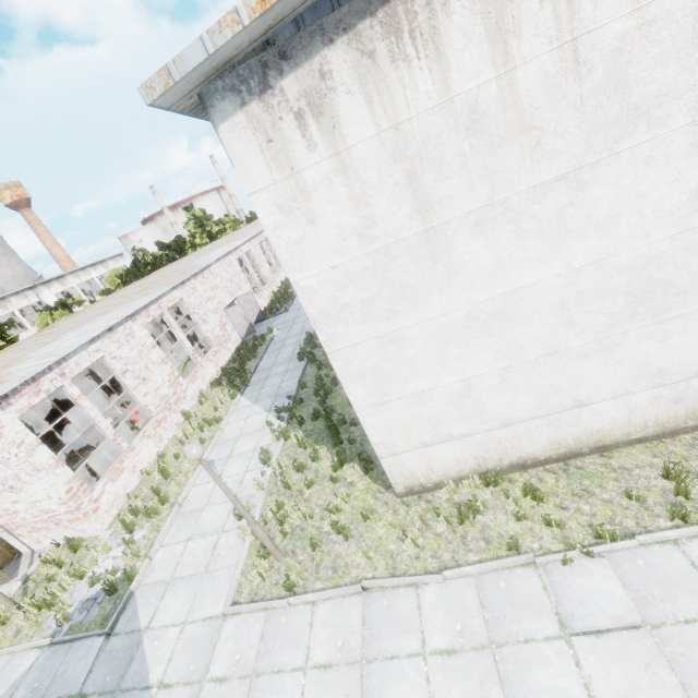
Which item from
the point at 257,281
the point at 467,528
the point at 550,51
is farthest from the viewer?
the point at 257,281

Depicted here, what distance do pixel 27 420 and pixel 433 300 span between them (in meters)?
26.2

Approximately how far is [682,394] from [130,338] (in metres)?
17.1

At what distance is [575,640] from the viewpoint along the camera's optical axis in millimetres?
4703

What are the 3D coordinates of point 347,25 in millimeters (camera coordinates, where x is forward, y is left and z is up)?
(4047, 19, 3750)

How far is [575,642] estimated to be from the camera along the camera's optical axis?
15.4ft

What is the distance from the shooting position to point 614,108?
14.0 ft

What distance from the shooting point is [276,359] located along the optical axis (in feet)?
58.0

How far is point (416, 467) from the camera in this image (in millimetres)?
7289

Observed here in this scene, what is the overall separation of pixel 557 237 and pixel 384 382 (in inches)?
137

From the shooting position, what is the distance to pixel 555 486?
21.7ft

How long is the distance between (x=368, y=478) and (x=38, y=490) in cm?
971

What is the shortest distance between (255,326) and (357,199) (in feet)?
67.4

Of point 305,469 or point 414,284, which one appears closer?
point 414,284

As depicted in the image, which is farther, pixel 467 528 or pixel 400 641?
pixel 467 528

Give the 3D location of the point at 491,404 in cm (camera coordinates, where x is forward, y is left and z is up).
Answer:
(644, -263, -102)

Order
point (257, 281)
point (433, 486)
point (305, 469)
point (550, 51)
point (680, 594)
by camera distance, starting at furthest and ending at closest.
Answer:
point (257, 281), point (305, 469), point (433, 486), point (680, 594), point (550, 51)

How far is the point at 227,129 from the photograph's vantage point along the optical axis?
15.1 ft

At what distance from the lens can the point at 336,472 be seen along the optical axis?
923 centimetres

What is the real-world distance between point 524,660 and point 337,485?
16.1 feet

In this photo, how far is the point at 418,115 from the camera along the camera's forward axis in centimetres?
442

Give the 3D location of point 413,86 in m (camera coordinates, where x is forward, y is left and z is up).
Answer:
(4.28, -0.80, 3.22)
